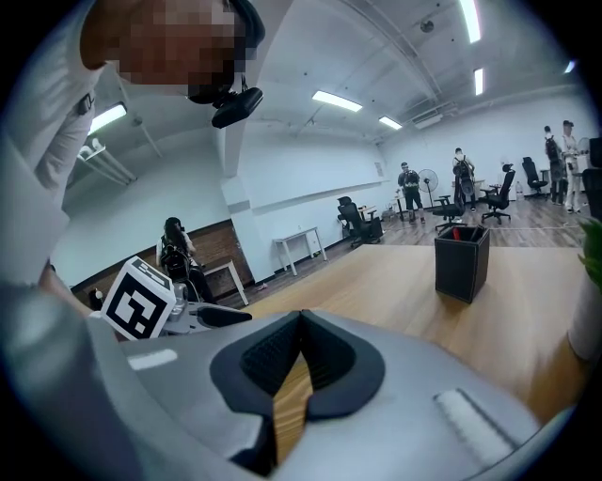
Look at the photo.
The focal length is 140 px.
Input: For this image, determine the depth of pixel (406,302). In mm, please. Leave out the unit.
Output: 241
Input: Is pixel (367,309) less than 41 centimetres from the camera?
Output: Yes.
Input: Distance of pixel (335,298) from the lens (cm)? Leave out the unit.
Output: 35.5
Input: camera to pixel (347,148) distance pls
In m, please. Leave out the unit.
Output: 3.986
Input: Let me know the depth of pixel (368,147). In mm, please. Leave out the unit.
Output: 4512
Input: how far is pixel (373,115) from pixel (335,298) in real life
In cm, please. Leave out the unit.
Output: 509.3
